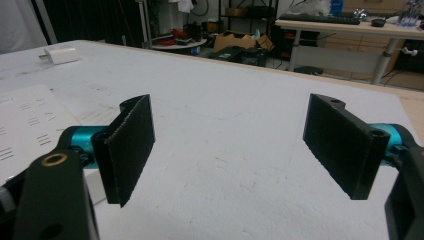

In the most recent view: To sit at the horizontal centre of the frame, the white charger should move right.
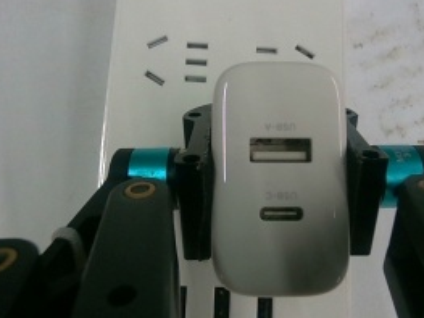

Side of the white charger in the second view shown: right.
